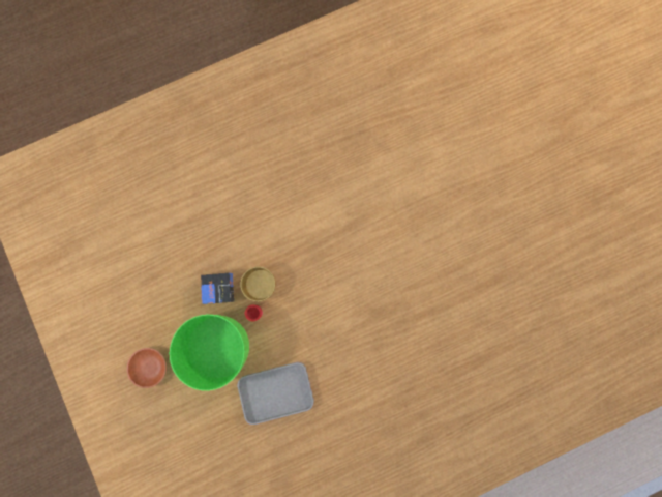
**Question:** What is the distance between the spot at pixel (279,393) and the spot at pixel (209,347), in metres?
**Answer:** 0.19

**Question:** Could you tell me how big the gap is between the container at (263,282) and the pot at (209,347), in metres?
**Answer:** 0.06

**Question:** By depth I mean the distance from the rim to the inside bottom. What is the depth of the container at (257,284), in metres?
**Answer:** 0.04

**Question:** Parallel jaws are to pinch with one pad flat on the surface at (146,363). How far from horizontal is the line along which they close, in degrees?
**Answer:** 89

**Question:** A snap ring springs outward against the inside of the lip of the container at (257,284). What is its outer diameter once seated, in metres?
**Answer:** 0.07

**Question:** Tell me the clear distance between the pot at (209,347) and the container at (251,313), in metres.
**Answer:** 0.02

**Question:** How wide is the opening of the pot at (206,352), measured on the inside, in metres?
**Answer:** 0.15

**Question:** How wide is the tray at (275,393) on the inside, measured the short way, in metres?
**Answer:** 0.10

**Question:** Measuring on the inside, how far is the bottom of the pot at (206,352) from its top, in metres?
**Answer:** 0.09

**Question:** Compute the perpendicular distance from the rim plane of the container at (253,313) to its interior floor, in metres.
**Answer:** 0.02

